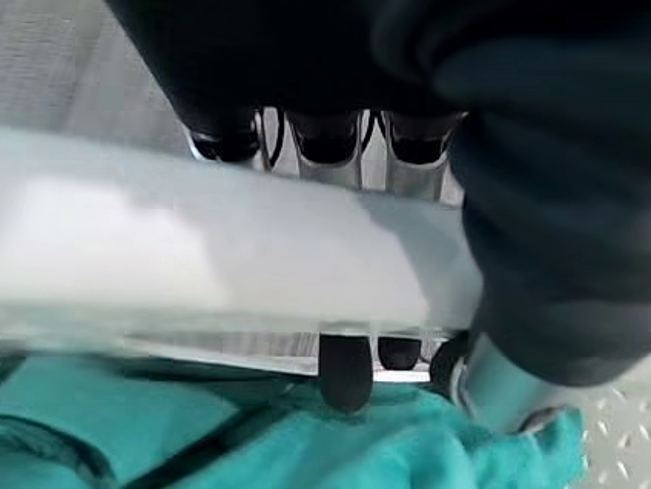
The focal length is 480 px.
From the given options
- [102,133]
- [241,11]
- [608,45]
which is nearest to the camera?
[608,45]

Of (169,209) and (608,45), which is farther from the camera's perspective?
(169,209)

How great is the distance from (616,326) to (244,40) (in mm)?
64

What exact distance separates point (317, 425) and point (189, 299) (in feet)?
0.204

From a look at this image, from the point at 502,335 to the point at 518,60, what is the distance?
1.77 inches

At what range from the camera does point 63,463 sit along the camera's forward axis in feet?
0.374

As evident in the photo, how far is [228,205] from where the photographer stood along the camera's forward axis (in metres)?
0.080

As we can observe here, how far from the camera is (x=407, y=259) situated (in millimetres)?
83

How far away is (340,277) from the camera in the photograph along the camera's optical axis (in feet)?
0.270

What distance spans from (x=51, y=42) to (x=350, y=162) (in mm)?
613

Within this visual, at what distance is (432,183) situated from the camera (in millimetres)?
116

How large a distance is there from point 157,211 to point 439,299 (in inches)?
1.91

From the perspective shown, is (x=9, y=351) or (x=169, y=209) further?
(x=9, y=351)

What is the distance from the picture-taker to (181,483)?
11.3 cm

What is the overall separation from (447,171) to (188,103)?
0.192 feet

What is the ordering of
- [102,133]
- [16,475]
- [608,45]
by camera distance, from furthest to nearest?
[102,133] > [16,475] > [608,45]

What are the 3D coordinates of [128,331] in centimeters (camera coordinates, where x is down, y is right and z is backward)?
(1.7, -3.8, -9.7)

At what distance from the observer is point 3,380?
0.126 m

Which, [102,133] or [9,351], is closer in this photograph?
[9,351]

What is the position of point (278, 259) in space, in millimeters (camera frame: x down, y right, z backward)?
(3, -8, -80)

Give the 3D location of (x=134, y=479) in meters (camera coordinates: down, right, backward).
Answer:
(0.057, -0.046, -0.115)

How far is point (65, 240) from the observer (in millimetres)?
73

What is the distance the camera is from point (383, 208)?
0.084 m
